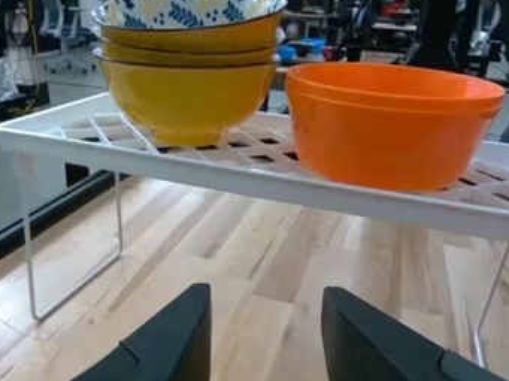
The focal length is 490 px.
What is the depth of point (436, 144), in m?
0.236
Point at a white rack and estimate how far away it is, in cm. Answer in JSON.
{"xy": [508, 194], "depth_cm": 26.9}
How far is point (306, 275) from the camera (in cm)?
46.1
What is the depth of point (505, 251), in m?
0.475
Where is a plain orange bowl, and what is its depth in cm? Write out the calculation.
Position in the image: (372, 147)
Edges: (292, 131), (473, 153)
Apparent size = √((473 - 292)² + (153 - 131)²) = 182 px
Physical size ≈ 9.8 cm
Distance = focal length · physical size / apparent size = 490 · 9.8 / 182 = 26.4 cm
